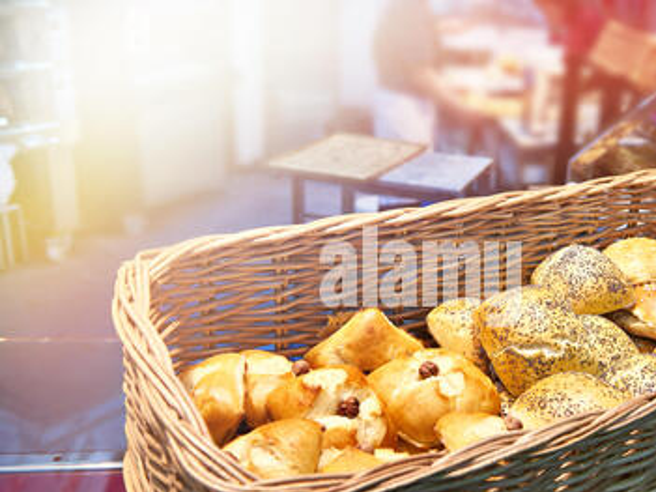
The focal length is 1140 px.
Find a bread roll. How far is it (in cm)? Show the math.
Pixel: (544, 339)
Opposite edges: (479, 332), (636, 350)
Size in pixels = √((636 − 479)² + (350 − 332)²) = 158 px
True size ≈ 11.0 cm
Distance = focal length × true size / size in pixels = 1140 × 11.0 / 158 = 79.4 cm
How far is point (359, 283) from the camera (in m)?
0.854
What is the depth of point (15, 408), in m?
0.948
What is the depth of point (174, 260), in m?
0.783
